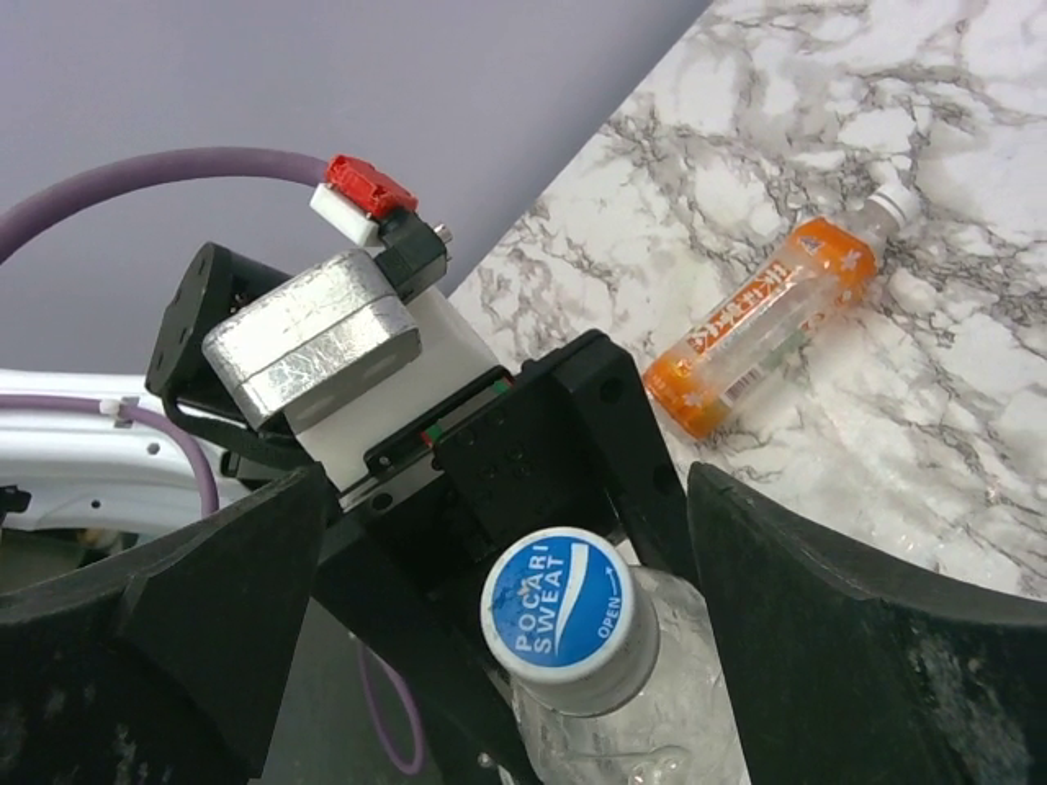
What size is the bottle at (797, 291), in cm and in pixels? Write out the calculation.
True span ≈ 21.3 cm
Edge pixels: (670, 413), (906, 189)
Span in the image = √((906 - 670)² + (413 - 189)²) = 325 px
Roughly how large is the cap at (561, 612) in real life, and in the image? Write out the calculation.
True span ≈ 3.7 cm
Edge pixels: (513, 545), (625, 700)
Span in the image = √((625 - 513)² + (700 - 545)²) = 191 px
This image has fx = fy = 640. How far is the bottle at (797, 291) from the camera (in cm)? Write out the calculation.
Distance from the camera = focal length · true span / span in the image = 640 · 21.3 / 325 = 41.9 cm
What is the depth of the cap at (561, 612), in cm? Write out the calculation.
Distance from the camera = focal length · true span / span in the image = 640 · 3.7 / 191 = 12.4 cm
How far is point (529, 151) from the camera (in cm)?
72.0
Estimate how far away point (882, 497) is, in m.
0.405
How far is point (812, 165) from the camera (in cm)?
52.0
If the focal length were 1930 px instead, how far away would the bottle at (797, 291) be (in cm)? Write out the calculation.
Distance from the camera = focal length · true span / span in the image = 1930 · 21.3 / 325 = 126.5 cm
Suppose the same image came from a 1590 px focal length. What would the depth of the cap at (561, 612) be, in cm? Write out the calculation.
Distance from the camera = focal length · true span / span in the image = 1590 · 3.7 / 191 = 30.8 cm
